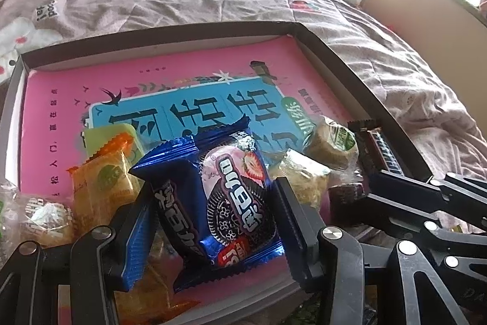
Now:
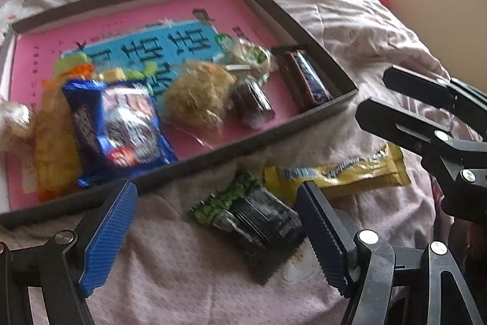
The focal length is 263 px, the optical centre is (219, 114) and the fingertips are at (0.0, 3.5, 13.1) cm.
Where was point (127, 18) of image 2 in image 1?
[170, 65]
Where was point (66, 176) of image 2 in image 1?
[145, 300]
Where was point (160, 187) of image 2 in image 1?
[253, 315]
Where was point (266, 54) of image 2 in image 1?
[352, 137]
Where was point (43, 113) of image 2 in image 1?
[82, 218]
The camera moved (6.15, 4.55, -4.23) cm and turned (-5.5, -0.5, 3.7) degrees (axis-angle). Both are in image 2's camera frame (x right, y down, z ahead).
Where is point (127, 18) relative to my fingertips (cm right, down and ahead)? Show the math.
Match in image 1: (170, 65)
Lens distortion: too large to triangulate
Depth ≈ 27.9 cm
Right of the camera ≈ -10.8 cm
Down from the camera ≈ -11.2 cm
From the fingertips = (right, down, depth) − fingertips = (-10.8, -11.2, 27.9) − (0.0, 3.5, 13.1) = (-10.8, -14.7, 14.8) cm
Between the fingers? no
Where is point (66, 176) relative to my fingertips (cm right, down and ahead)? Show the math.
Match in image 1: (145, 300)
Lens distortion: too large to triangulate
Depth ≈ 13.6 cm
Right of the camera ≈ -9.2 cm
Down from the camera ≈ 3.7 cm
From the fingertips = (right, down, depth) − fingertips = (-9.2, 3.7, 13.6) − (0.0, 3.5, 13.1) = (-9.2, 0.2, 0.5) cm
Between the fingers? no
